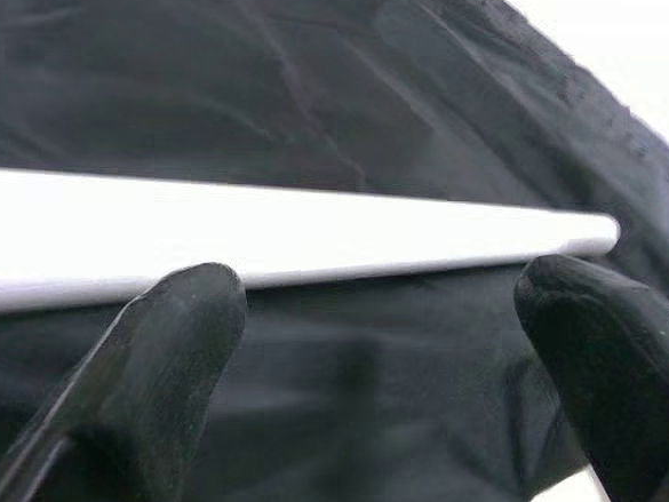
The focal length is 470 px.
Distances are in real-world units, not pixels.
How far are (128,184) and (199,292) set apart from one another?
6.4 cm

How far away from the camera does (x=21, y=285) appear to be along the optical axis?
4.16 inches

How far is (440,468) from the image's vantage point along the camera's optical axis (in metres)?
0.151

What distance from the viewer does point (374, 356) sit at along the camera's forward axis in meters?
0.152

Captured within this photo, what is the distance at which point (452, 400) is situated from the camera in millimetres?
162

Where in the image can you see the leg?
(256, 229)

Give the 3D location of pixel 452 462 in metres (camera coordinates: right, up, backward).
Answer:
(0.040, -0.071, -0.154)

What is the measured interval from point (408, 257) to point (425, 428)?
0.193ft

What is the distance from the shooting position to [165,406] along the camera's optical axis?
0.217 feet

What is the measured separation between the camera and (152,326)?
67mm

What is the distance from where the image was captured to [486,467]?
158 mm

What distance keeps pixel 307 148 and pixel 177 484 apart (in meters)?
0.176

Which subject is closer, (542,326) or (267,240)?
(542,326)

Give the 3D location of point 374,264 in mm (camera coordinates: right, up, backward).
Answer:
(13, -5, -156)

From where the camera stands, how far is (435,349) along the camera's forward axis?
16.5cm

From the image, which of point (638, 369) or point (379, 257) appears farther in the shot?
point (379, 257)
